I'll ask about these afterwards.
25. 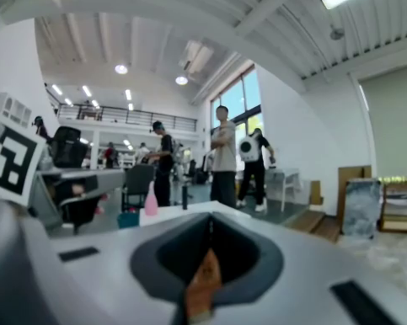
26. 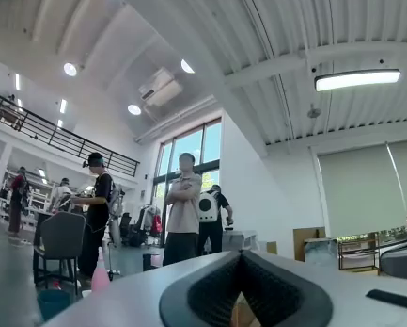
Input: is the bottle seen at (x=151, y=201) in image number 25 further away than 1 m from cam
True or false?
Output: false
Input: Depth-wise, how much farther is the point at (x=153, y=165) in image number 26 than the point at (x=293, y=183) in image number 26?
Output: 3.96 m
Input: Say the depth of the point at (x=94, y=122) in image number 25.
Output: 5.10 m
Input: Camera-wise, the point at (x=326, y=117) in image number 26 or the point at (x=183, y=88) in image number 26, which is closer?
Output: the point at (x=326, y=117) in image number 26
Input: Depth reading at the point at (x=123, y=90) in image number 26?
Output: 5.98 m
